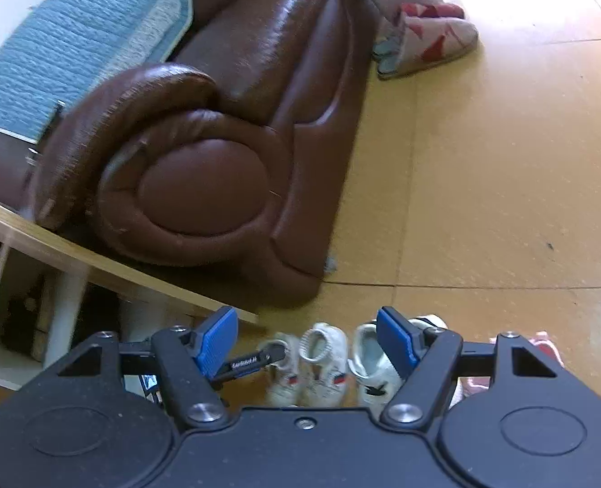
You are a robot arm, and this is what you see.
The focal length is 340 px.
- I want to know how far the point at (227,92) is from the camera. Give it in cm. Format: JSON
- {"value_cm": 42.7}
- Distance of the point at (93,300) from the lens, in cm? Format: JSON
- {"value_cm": 81.2}
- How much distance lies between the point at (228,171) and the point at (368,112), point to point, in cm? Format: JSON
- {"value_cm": 39.9}
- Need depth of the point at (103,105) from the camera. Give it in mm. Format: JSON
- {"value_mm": 291}
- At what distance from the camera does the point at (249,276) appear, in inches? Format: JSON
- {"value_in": 19.4}
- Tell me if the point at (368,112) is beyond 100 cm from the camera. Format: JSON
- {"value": false}
